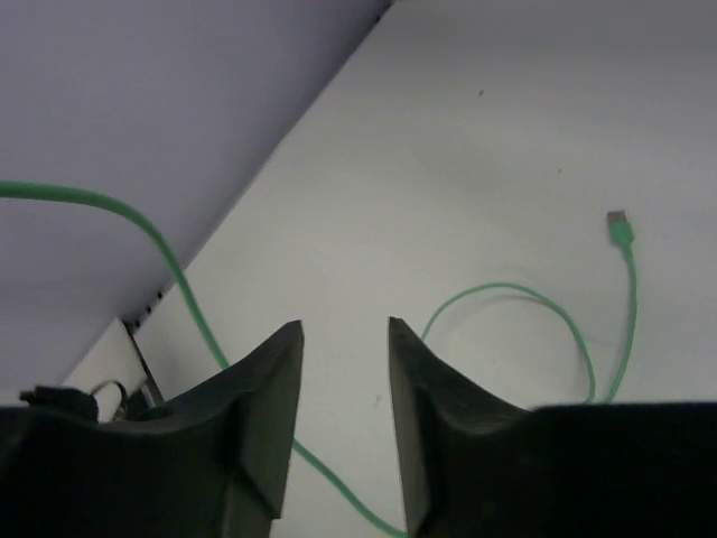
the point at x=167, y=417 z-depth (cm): 7.0
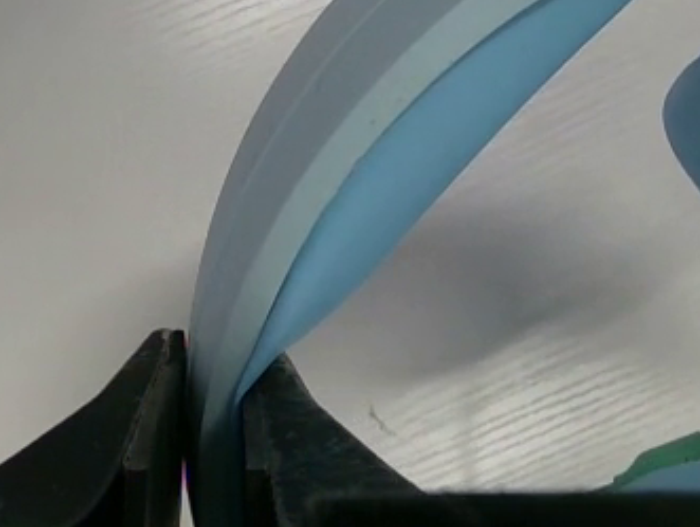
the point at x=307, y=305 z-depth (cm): 12.0
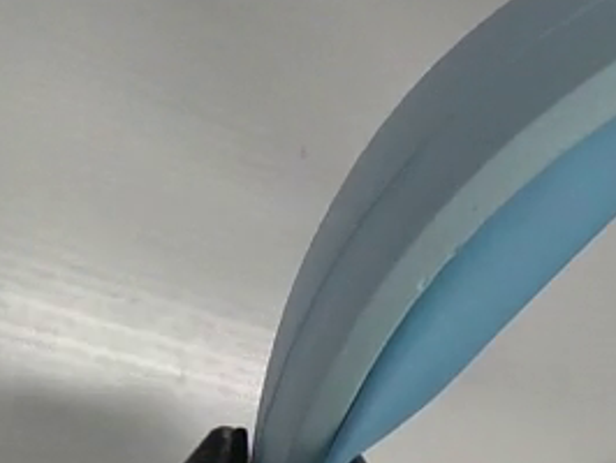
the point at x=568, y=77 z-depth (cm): 11.0
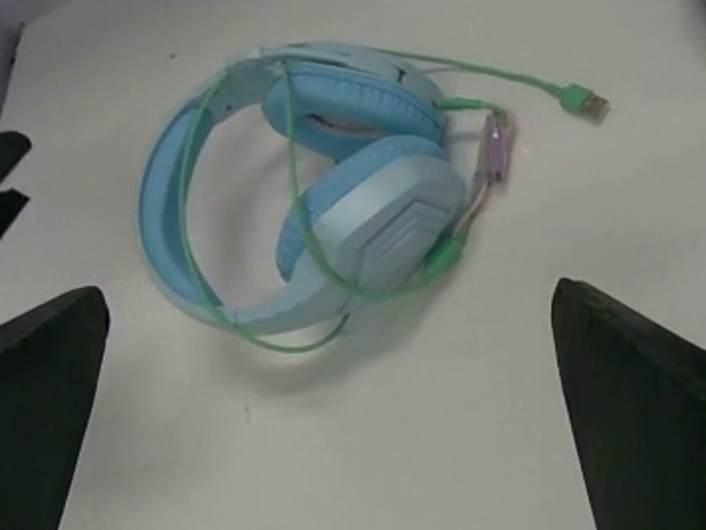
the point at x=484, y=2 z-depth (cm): 51.8
